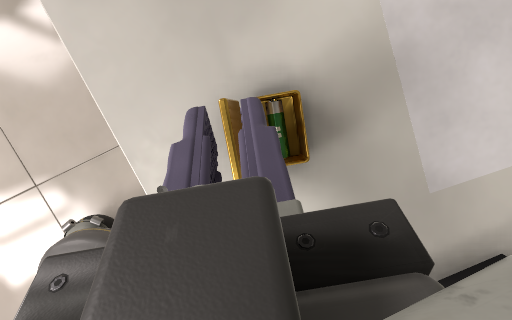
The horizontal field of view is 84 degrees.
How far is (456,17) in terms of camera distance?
24.4 centimetres

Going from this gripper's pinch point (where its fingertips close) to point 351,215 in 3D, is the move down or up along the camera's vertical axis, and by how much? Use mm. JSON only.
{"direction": "down", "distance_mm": 34}

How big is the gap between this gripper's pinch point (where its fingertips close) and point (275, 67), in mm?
115

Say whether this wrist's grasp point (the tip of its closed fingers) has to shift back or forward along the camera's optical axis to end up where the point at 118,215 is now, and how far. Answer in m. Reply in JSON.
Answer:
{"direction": "back", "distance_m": 0.102}

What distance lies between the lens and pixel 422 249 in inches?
2.49

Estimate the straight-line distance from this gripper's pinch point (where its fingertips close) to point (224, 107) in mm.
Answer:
21

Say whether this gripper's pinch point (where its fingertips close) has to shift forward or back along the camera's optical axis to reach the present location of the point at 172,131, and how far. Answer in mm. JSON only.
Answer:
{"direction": "forward", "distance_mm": 100}

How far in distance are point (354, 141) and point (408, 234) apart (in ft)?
0.67

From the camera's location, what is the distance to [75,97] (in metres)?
0.98

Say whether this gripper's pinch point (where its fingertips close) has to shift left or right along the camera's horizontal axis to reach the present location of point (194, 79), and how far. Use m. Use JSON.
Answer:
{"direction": "left", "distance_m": 0.038}

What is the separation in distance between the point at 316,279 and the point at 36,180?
1251 millimetres

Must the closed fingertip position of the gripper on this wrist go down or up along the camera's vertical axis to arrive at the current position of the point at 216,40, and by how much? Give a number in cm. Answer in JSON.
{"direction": "up", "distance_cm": 8.3}

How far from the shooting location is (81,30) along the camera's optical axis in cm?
24.2

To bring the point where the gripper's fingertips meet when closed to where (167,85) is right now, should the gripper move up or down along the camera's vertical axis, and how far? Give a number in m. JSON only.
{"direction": "up", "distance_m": 0.046}

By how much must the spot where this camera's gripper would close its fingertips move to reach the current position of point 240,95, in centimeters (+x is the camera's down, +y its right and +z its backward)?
(-3.7, 0.2, -9.5)

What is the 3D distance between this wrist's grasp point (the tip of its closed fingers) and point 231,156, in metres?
0.03

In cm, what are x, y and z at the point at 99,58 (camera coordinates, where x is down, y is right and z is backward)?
(-8.7, -13.5, -24.5)

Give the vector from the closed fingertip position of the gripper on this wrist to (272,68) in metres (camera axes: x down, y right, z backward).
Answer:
(-0.060, 0.030, -0.092)

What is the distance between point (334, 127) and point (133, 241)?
23.2cm

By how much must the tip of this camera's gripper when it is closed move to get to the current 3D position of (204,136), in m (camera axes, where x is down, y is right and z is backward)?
(0.009, -0.007, 0.030)
